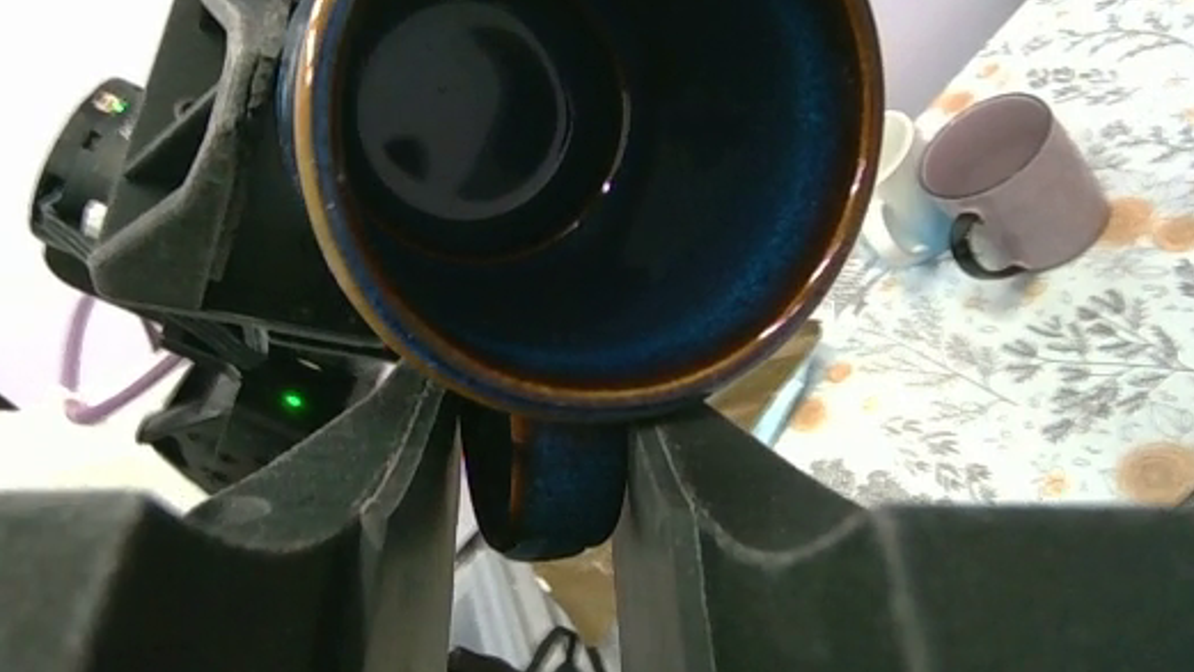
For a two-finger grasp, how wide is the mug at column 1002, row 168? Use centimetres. Maybe 8.6 centimetres.
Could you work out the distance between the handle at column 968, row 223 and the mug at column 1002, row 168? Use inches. ~1.7 inches
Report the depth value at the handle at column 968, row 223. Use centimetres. I'd say 56.3 centimetres.
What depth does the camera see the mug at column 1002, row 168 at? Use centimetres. The depth is 56.8 centimetres.
